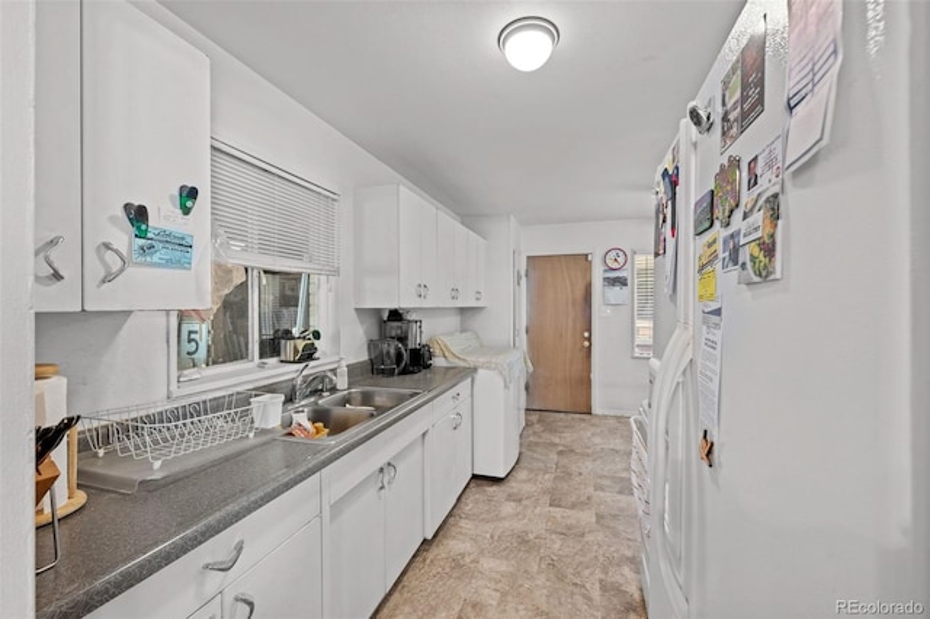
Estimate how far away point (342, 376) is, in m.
2.328
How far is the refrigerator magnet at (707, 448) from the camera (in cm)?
76.6
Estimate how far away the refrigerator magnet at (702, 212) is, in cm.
86.1
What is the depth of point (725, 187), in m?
0.719
